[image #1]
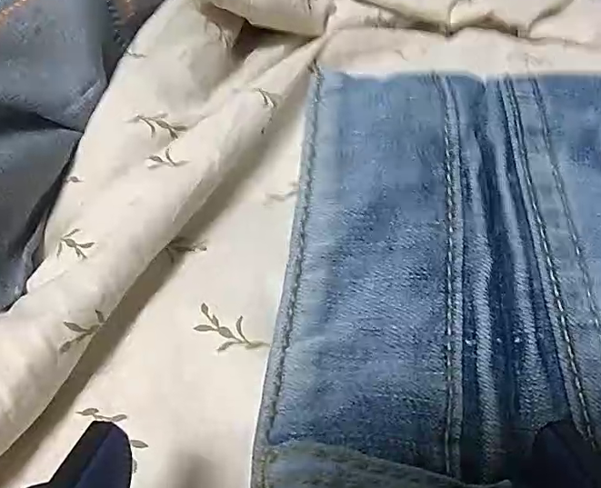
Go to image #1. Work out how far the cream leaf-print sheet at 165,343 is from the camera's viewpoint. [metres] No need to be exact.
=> about 0.17 m
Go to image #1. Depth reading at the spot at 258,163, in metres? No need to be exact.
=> about 0.23 m
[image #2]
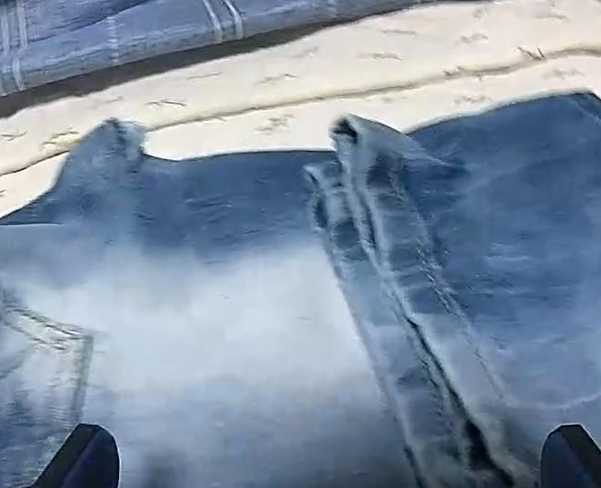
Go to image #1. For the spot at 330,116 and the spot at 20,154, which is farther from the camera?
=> the spot at 20,154
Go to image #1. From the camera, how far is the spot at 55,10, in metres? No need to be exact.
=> about 0.22 m
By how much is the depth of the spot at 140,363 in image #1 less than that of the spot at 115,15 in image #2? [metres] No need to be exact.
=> 0.21 m
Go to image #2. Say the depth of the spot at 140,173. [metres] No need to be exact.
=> about 0.23 m
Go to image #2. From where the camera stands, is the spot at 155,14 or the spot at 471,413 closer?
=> the spot at 471,413
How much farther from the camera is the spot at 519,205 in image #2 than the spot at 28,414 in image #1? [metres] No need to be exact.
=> 0.07 m
